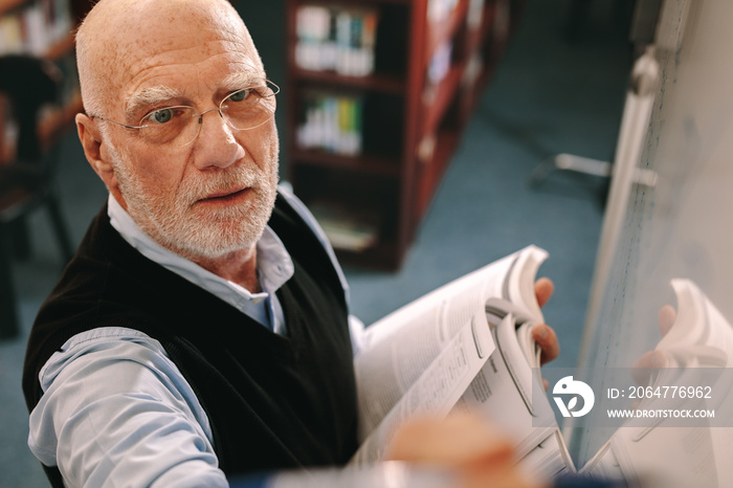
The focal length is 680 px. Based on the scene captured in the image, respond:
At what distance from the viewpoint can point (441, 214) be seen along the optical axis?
3574 mm

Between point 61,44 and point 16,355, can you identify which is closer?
point 16,355

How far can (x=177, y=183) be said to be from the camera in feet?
3.20

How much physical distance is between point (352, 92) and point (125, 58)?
6.97 feet

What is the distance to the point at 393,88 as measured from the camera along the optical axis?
2.80 m

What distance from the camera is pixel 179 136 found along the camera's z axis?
95 cm

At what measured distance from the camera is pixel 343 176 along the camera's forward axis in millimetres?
3277

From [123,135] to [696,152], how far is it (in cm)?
75

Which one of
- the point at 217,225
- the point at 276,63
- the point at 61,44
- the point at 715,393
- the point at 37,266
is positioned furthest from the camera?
the point at 276,63

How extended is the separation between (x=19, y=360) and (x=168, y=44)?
2082 millimetres

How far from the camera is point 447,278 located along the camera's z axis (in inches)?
122

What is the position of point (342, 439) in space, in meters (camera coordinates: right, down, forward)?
(-0.04, 0.34, 1.19)

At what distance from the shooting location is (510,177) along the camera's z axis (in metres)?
3.90

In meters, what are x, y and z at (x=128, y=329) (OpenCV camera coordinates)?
(-0.31, 0.11, 0.88)

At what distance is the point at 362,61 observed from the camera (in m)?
2.86

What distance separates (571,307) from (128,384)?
2.43 m

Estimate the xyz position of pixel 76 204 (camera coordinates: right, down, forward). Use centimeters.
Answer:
(-149, -20, 351)

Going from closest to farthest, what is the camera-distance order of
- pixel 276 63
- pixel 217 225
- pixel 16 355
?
pixel 217 225 → pixel 16 355 → pixel 276 63

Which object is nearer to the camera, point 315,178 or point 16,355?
point 16,355

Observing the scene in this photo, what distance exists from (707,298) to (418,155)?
7.93 feet

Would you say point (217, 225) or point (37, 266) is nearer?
point (217, 225)

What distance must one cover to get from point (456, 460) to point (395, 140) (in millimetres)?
2715

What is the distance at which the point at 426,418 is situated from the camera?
41cm
